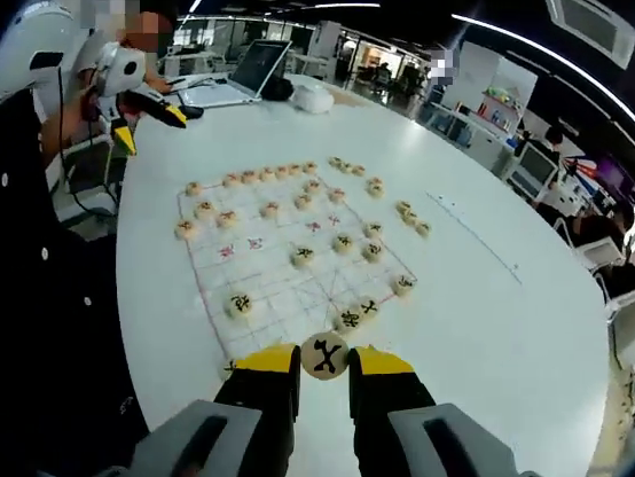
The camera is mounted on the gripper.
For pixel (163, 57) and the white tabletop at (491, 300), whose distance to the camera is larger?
Pixel (163, 57)
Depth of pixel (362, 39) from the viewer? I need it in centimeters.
~451cm
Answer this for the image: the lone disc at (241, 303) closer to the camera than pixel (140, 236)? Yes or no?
Yes
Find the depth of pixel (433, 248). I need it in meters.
~0.36m
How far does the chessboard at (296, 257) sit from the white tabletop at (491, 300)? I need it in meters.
~0.30m
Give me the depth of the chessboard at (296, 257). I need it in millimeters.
~277mm
